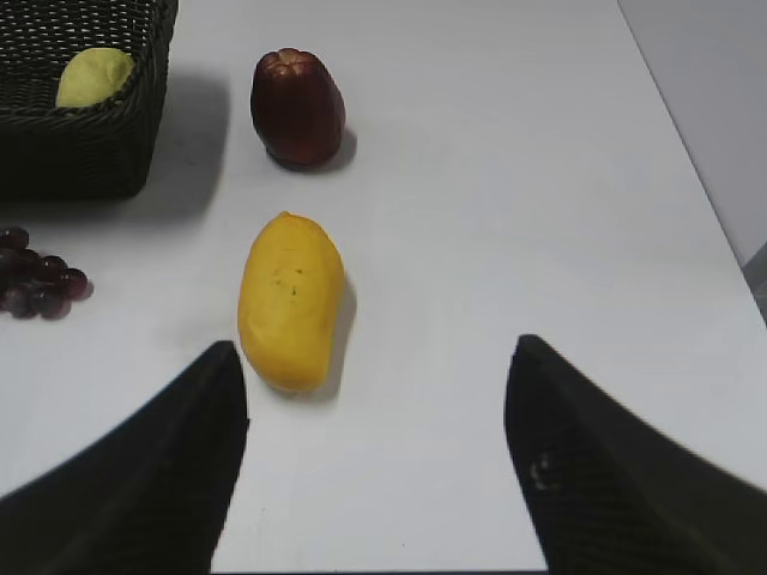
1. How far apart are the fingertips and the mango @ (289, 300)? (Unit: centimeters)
18.9 centimeters
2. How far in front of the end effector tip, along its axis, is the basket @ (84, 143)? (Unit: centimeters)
25.1 centimeters
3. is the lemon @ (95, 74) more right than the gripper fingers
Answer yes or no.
no
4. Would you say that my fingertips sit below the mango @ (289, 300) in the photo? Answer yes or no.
yes
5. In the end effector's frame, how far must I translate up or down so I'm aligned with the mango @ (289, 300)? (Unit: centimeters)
down: 6.8 centimeters
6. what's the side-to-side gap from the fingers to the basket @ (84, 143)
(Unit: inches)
left: 6.6 inches
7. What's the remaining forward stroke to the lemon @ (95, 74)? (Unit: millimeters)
330 millimeters
